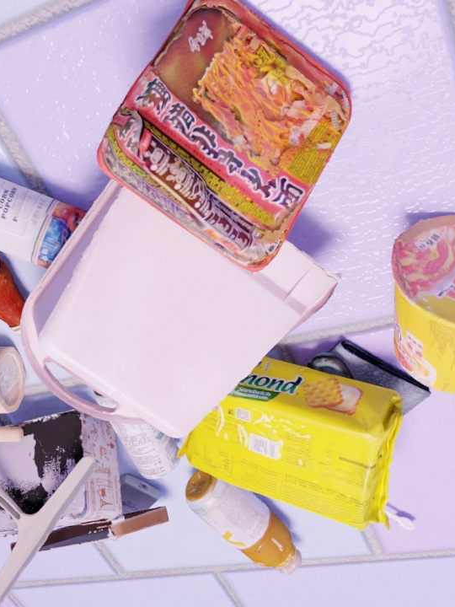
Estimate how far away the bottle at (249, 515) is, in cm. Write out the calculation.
Opposite edges: (193, 475), (297, 568)
True span across the line of sight ~ 18.0 cm
Span in the image = sqrt((297 - 193)**2 + (568 - 475)**2) = 140 px
Focal length ~ 770 px
Distance from the camera = focal length * true span / span in the image = 770 * 18.0 / 140 = 99.0 cm
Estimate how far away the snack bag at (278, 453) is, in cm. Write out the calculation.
Opposite edges: (180, 450), (388, 525)
True span across the line of sight ~ 23.4 cm
Span in the image = sqrt((388 - 180)**2 + (525 - 450)**2) = 221 px
Distance from the camera = focal length * true span / span in the image = 770 * 23.4 / 221 = 81.5 cm
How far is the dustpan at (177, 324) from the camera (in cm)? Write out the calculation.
Opposite edges: (290, 242), (159, 429)
True span across the line of sight ~ 21.9 cm
Span in the image = sqrt((290 - 159)**2 + (429 - 242)**2) = 228 px
Distance from the camera = focal length * true span / span in the image = 770 * 21.9 / 228 = 74.0 cm
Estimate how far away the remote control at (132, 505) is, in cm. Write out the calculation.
Opposite edges: (139, 478), (111, 537)
True span across the line of sight ~ 9.2 cm
Span in the image = sqrt((139 - 111)**2 + (537 - 478)**2) = 65 px
Distance from the camera = focal length * true span / span in the image = 770 * 9.2 / 65 = 109.0 cm
